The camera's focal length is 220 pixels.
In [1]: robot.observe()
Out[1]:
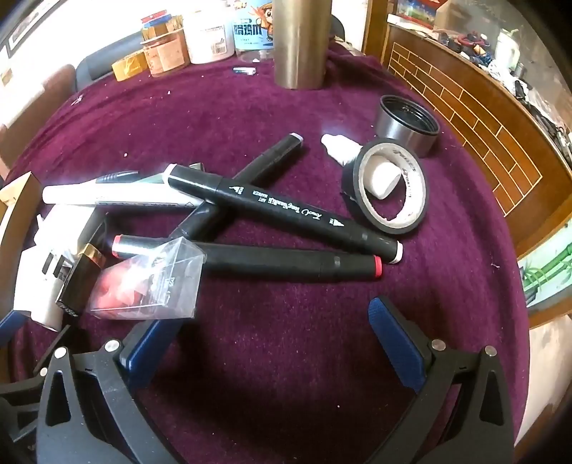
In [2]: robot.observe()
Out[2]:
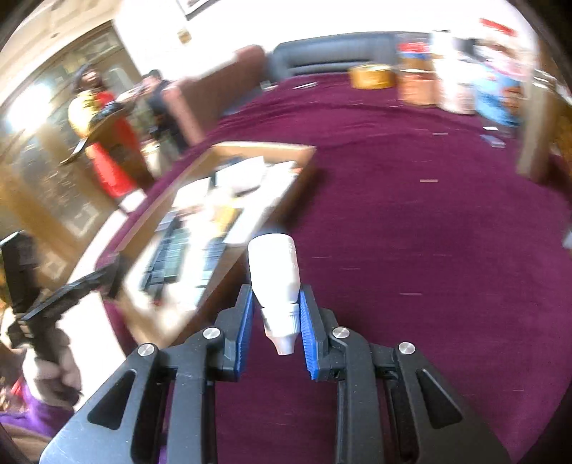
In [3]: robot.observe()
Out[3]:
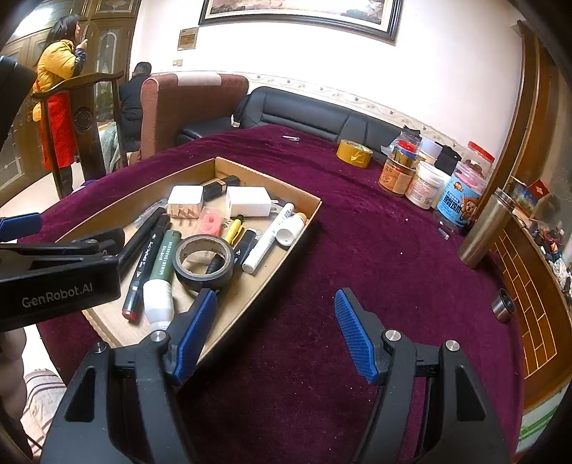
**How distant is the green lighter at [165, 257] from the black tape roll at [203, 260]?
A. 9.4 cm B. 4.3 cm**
B

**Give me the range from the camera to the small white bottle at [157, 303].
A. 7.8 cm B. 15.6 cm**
B

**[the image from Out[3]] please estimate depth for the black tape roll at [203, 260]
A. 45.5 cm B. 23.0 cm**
B

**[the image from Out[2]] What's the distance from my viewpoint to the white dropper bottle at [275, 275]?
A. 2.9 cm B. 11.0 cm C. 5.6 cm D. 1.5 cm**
B

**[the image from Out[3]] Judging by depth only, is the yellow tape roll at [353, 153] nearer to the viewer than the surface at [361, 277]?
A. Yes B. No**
B

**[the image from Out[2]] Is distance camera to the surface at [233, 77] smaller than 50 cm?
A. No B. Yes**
A

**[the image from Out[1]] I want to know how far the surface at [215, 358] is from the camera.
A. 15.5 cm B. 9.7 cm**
B

